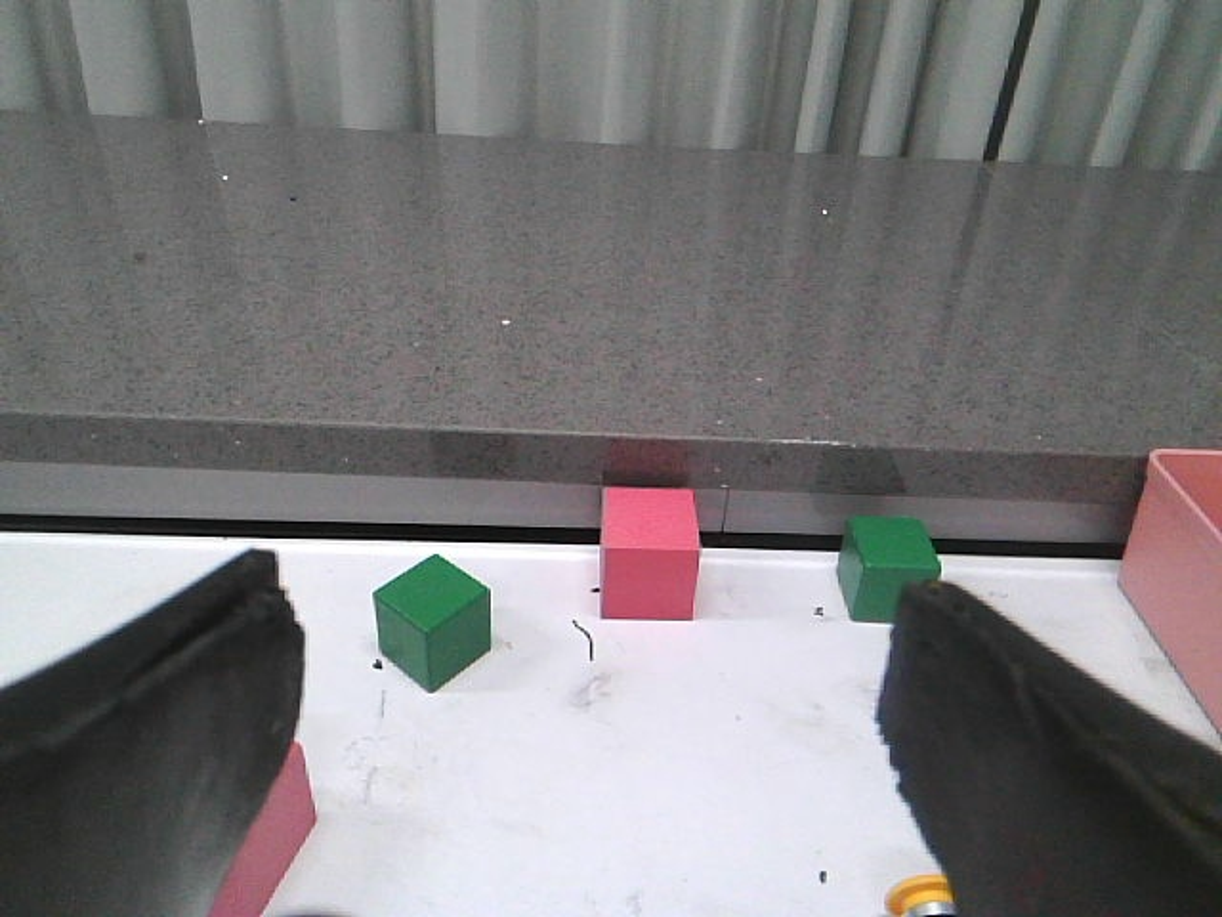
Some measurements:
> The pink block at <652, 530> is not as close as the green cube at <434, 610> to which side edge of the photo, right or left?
left
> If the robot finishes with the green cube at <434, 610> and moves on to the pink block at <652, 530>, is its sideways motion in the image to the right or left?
right
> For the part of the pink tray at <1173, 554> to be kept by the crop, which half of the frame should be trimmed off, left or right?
left
